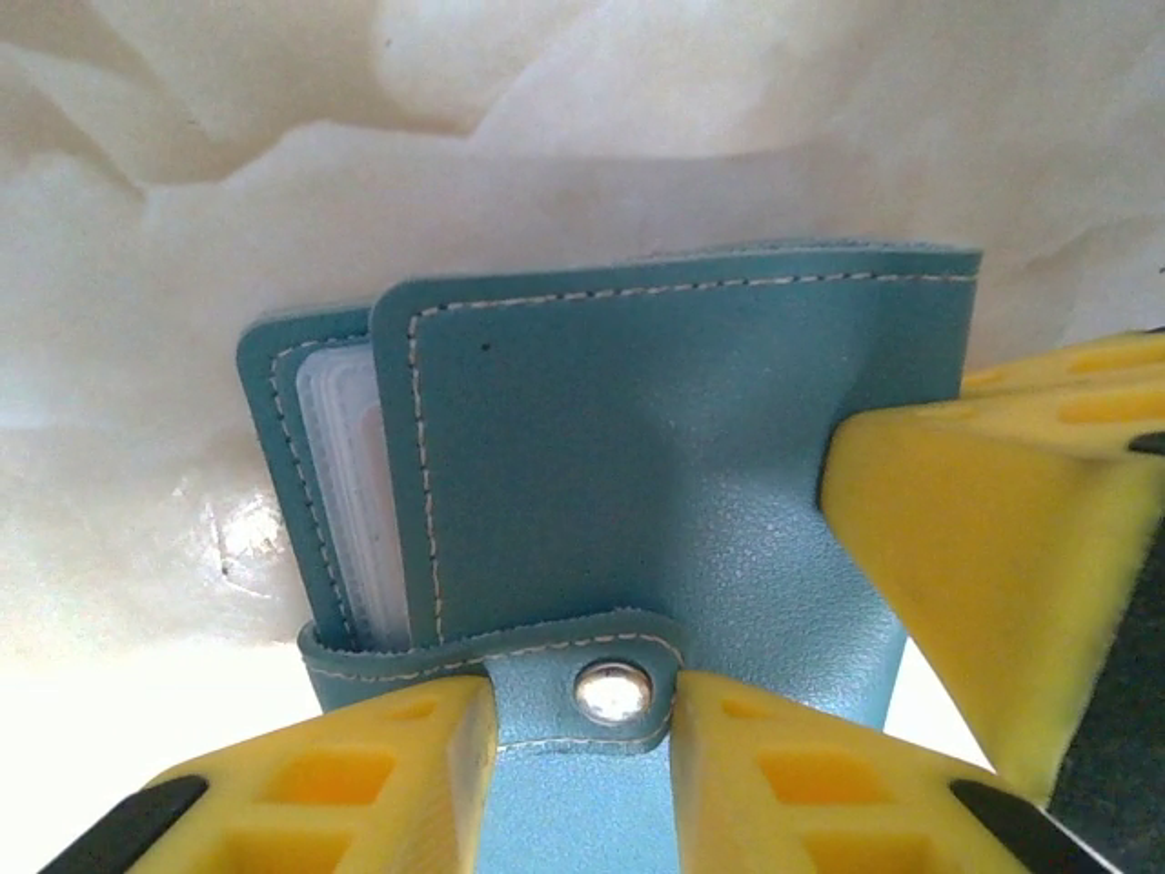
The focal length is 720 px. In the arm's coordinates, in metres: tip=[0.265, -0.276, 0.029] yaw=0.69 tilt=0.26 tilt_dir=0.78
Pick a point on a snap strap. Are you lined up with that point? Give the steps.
Snap strap: at (610, 680)
Where the gripper would land: (576, 704)
Offset right in the image ≈ 0.003 m
Offset up in the image ≈ 0.009 m
Image right, in the arm's axes = (cos(yaw), sin(yaw)) = (cos(0.69), sin(0.69)) = (0.771, 0.637)
Image up, in the arm's axes = (-sin(yaw), cos(yaw)) = (-0.637, 0.771)
Move = offset right × image right + offset up × image up = 0.003 × (0.771, 0.637) + 0.009 × (-0.637, 0.771) = (-0.003, 0.009) m
Goal = tip + move = (0.265, -0.276) + (-0.003, 0.009) = (0.262, -0.267) m
Length of the move = √((-0.003)² + 0.009²) = 0.009 m
Lined up (within 0.02 m)? 0.009 < 0.02, so yes
